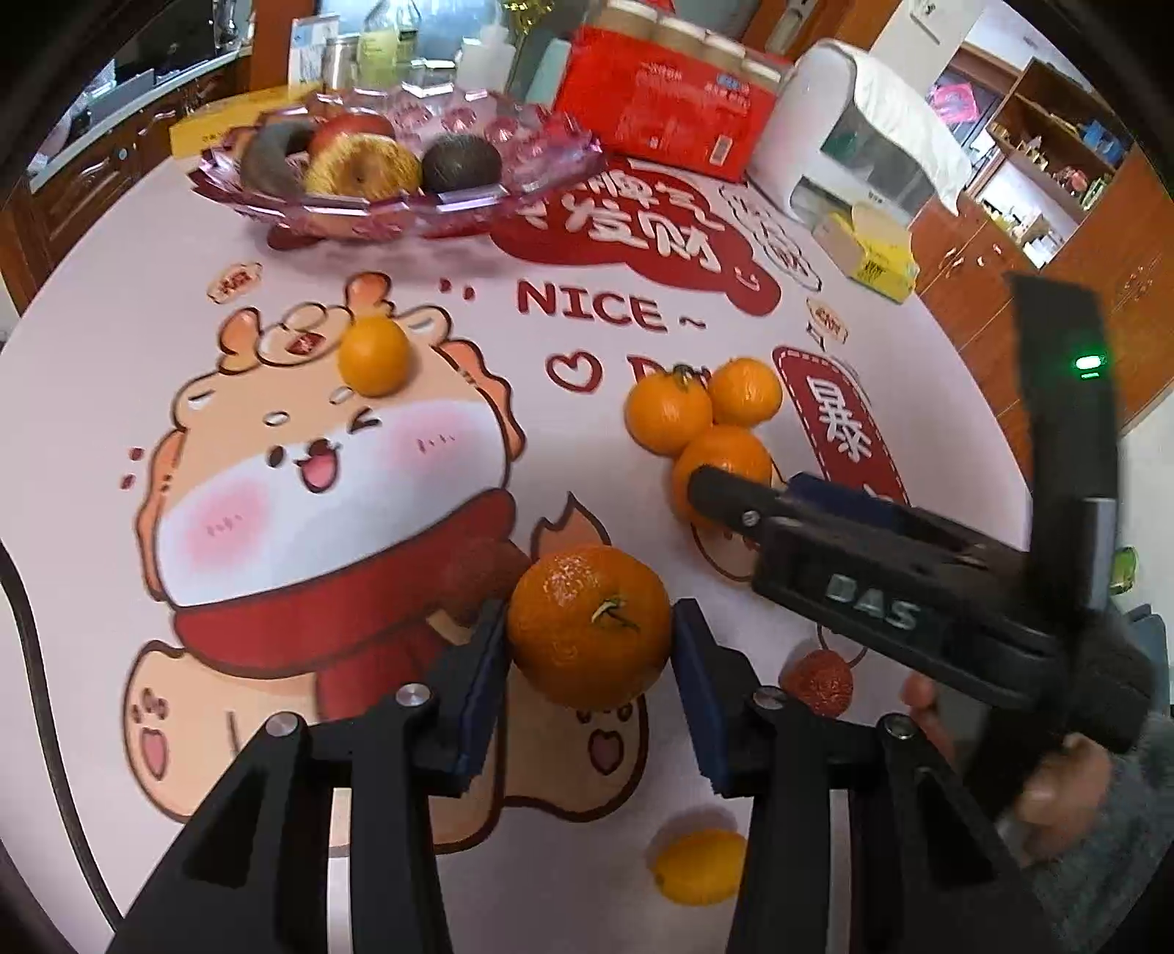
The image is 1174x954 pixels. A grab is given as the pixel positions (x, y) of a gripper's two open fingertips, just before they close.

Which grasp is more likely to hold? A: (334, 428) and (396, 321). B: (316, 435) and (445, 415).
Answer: A

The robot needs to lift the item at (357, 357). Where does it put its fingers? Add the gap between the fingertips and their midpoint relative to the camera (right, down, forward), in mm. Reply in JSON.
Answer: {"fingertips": [[316, 381], [434, 363]], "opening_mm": 54, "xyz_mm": [-91, -55, 177]}

